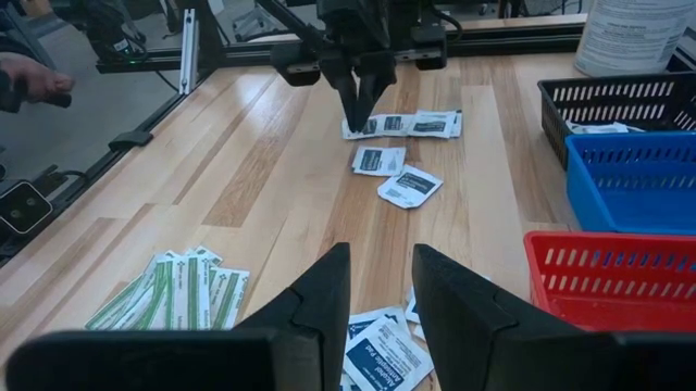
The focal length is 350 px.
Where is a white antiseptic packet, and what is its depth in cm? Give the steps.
Position in the image: (377, 162)
Opposite edges: (354, 160), (404, 162)
Size in pixels = sqrt((404 - 354)^2 + (162 - 160)^2) = 50 px
True size: about 5.8 cm
Depth = focal length * true size / size in pixels = 350 * 5.8 / 50 = 40.6 cm
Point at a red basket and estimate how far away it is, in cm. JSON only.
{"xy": [612, 278], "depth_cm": 23.4}
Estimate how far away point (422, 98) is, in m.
0.497
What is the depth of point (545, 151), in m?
0.378
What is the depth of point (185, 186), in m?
0.415
